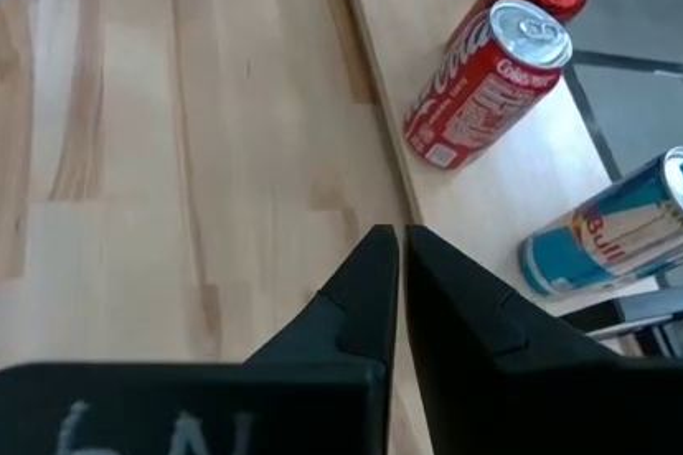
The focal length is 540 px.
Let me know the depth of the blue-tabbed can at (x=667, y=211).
Approx. 28.0 cm

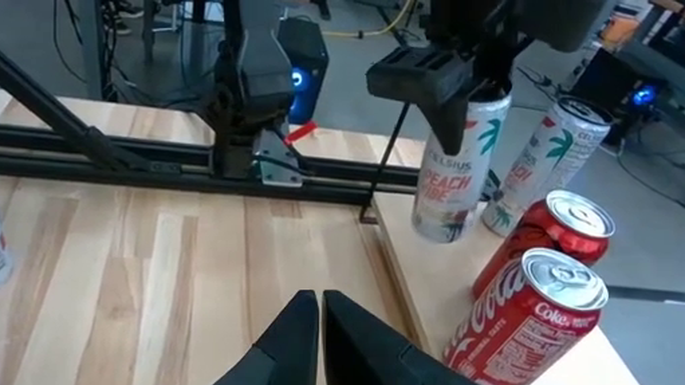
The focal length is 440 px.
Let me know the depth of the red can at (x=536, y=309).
Approx. 27.3 cm

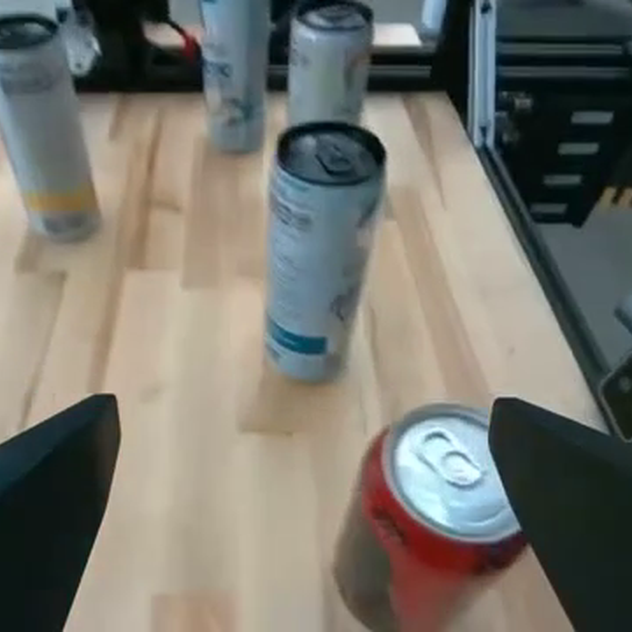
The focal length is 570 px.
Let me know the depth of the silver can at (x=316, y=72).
Approx. 39.1 cm

